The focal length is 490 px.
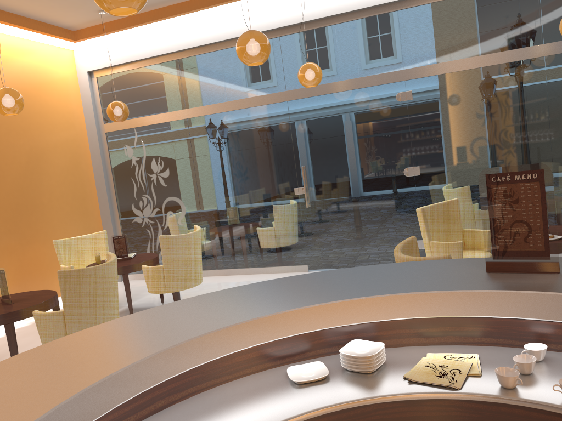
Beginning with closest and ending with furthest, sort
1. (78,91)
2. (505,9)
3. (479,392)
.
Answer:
(479,392) < (505,9) < (78,91)

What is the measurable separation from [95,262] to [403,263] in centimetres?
494

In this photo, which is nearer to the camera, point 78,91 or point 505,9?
point 505,9

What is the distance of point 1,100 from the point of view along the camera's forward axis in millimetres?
4957

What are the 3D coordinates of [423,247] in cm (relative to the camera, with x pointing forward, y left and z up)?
(660, -193, -50)

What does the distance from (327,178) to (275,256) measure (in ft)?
4.71

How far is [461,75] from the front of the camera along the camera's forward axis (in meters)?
6.17

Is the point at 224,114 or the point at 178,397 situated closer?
the point at 178,397

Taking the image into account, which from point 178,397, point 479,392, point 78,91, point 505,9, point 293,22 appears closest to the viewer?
point 479,392

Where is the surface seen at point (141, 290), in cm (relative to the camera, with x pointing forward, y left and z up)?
(738, 212, -121)

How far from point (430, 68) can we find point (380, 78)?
0.64 m

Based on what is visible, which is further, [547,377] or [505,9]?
[505,9]

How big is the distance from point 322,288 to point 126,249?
457 cm

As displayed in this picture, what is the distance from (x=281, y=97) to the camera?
6955mm

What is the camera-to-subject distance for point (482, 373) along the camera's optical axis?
1.70m

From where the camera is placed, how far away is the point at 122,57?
25.0 feet

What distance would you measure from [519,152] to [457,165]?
0.74 metres

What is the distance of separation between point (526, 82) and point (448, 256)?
4259 mm

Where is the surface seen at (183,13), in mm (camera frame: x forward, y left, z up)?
(6730, 1355, 2728)

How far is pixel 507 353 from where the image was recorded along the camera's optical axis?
1.83 m

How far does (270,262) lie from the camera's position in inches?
290

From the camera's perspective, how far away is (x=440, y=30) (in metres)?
6.17

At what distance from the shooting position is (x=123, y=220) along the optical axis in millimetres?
8139
